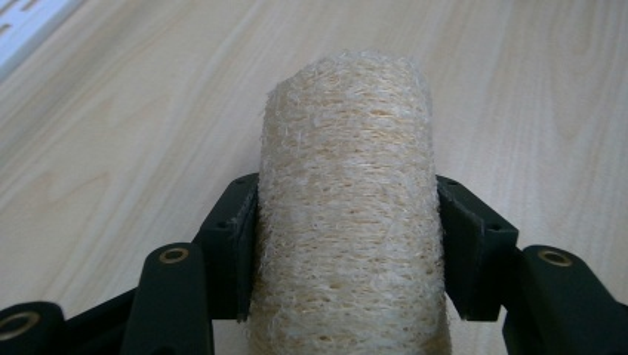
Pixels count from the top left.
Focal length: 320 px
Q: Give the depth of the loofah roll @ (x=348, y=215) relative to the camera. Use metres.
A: It's about 0.057 metres away.
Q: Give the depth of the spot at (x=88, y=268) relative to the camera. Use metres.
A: It's about 0.115 metres away.
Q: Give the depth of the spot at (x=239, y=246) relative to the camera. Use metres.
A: It's about 0.067 metres away.
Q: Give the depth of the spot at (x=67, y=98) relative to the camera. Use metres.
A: It's about 0.143 metres away.
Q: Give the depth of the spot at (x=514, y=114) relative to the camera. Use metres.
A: It's about 0.142 metres away.
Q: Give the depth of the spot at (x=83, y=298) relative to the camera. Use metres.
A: It's about 0.112 metres away.
